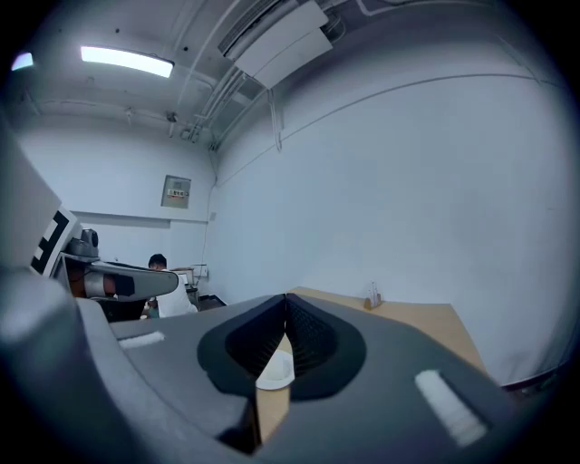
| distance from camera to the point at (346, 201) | 0.8 m |
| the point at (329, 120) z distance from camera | 0.9 m |
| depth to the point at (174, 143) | 1.6 m |
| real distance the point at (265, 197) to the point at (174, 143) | 2.0 m |
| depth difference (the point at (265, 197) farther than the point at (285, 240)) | 0.2 m |
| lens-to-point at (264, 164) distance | 1.3 m |
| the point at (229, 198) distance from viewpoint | 1.8 m |
